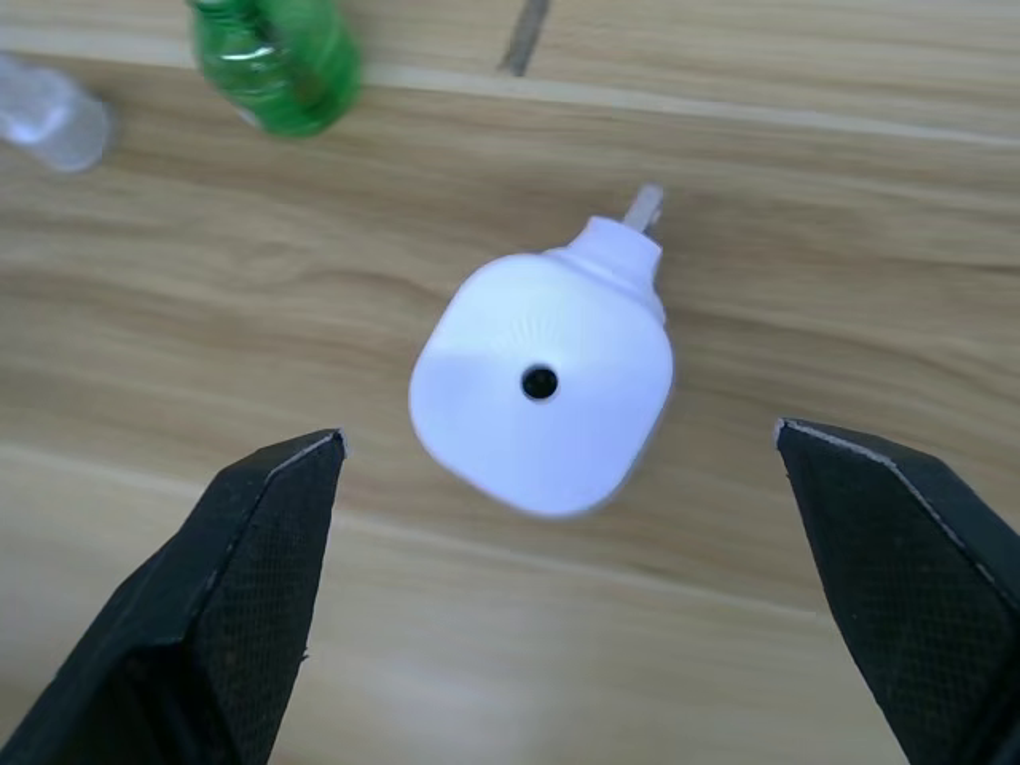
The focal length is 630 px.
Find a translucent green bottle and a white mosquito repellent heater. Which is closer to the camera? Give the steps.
Translucent green bottle: pixel (281, 56), depth ≈ 18.2 cm
White mosquito repellent heater: pixel (544, 375), depth ≈ 12.5 cm
Depths: 12.5 < 18.2
Answer: white mosquito repellent heater
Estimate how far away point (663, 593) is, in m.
0.16
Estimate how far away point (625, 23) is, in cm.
20.3
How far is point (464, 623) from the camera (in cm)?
17.8
